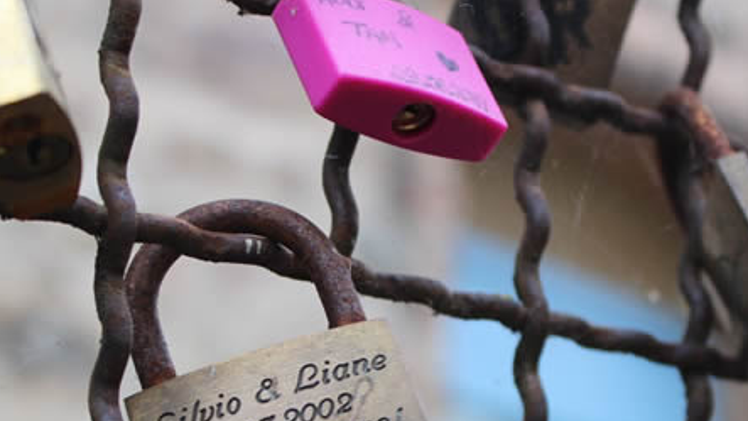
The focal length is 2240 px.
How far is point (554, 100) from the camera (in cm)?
44.7
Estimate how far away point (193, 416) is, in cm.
36.0
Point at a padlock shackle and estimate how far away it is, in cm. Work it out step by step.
Pixel: (235, 222)
Edge pixels: (130, 308), (331, 244)
Apparent size = sqrt((331 - 130)^2 + (308 - 244)^2) = 211 px
Physical size: about 3.6 cm
Depth = focal length * physical size / apparent size = 2240 * 3.6 / 211 = 38.2 cm
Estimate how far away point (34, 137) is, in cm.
34.4
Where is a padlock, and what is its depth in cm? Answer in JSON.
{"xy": [276, 410], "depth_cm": 35.8}
